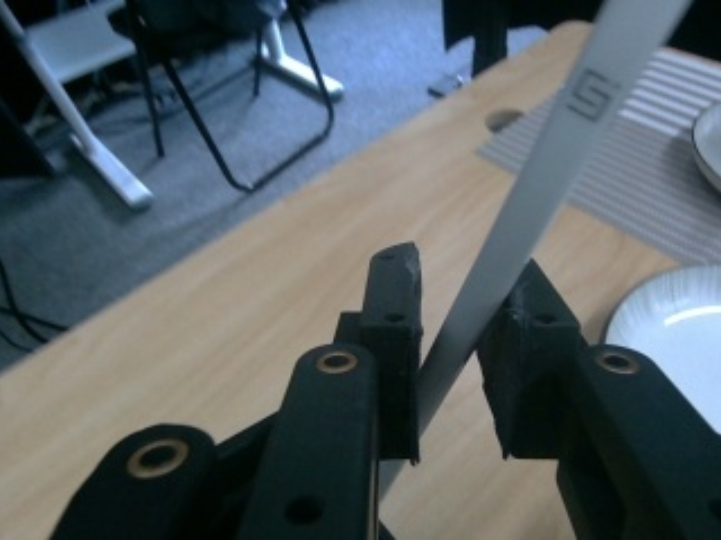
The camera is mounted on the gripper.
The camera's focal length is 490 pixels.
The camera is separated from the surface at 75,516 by 0.05 m.
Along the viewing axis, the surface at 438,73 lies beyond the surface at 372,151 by 1.27 m.
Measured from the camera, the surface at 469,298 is 0.08 m away.
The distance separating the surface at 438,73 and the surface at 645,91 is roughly 1.36 m.
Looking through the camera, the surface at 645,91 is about 0.51 m away.
